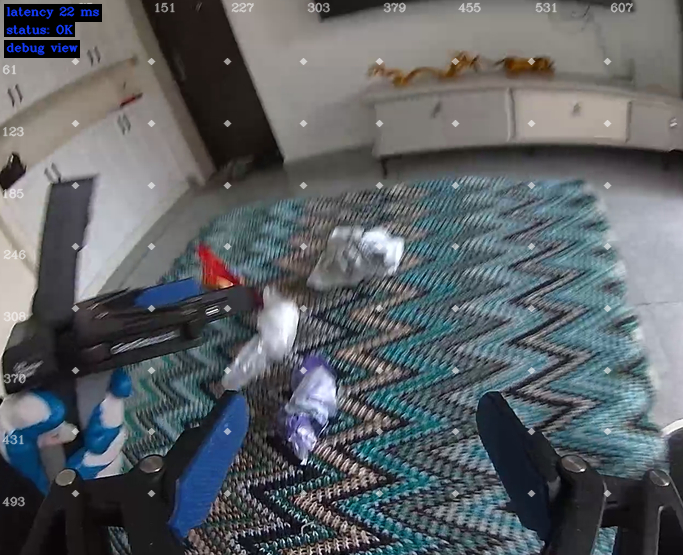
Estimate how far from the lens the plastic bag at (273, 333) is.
approx. 267 millimeters
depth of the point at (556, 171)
approx. 1205 millimeters
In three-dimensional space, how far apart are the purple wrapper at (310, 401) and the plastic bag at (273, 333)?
approx. 77 millimeters
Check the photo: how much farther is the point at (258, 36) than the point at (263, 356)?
approx. 1117 millimeters
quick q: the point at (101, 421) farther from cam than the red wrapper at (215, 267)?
no
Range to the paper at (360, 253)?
approx. 293 millimeters
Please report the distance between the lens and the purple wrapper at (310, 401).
approx. 207 millimeters
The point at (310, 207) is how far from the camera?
approx. 459 millimeters
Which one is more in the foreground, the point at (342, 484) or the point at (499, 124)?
the point at (342, 484)
